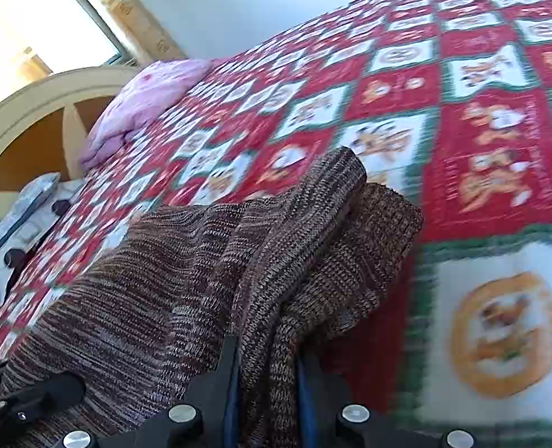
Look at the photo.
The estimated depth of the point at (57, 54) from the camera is 138.2 cm.
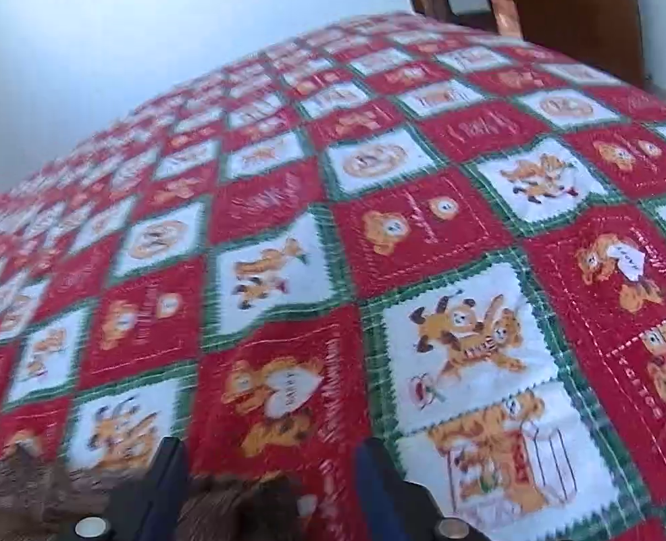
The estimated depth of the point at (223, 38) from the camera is 169.9 cm.
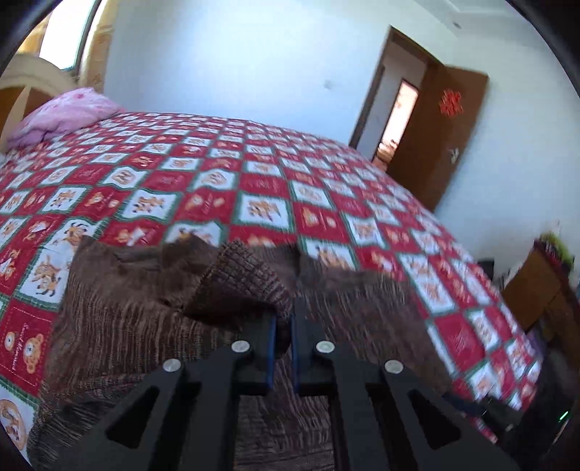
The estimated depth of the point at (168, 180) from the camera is 36.6 cm.
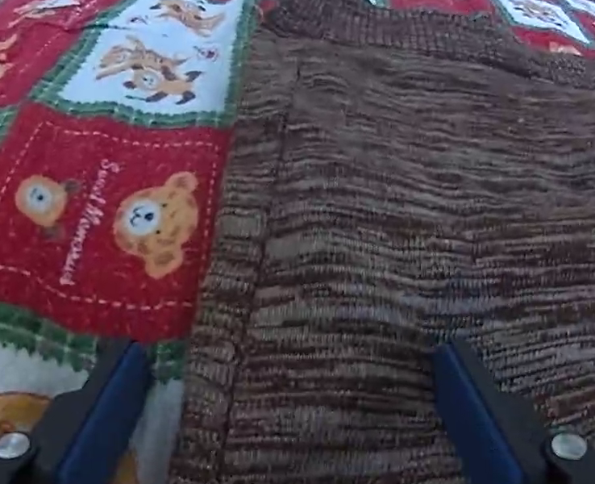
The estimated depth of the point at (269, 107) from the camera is 17.4 cm.
